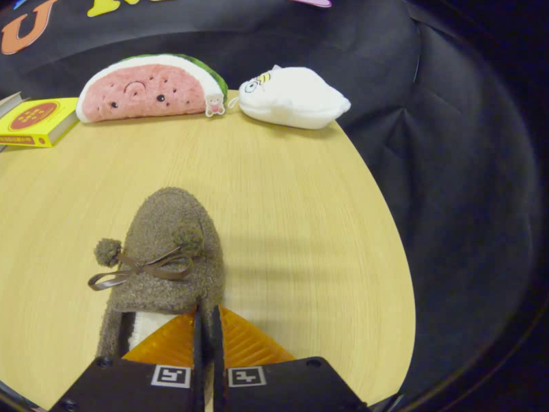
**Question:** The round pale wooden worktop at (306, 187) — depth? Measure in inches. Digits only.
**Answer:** 12.5

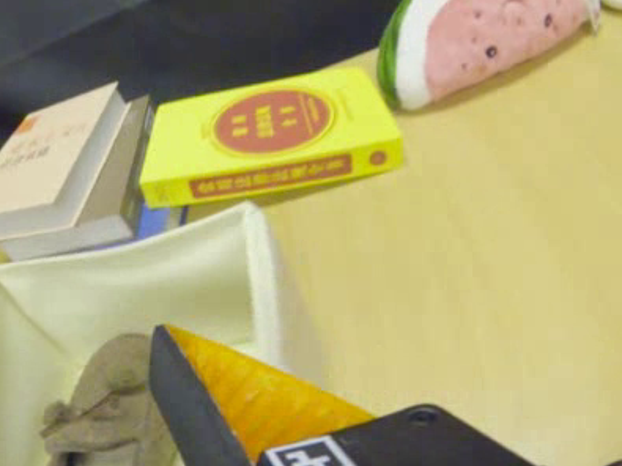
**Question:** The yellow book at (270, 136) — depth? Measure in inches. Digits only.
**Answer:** 20.9

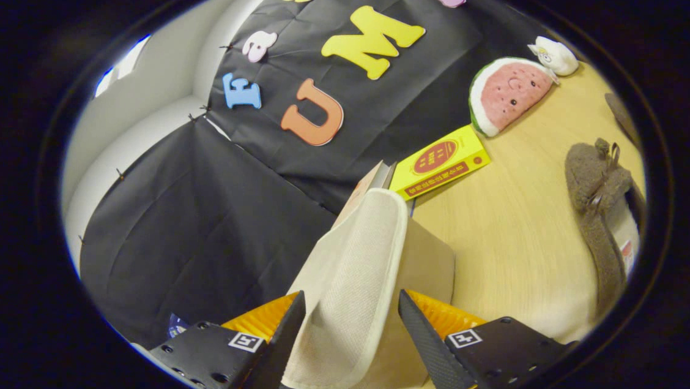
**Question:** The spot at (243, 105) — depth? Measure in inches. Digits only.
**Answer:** 37.9

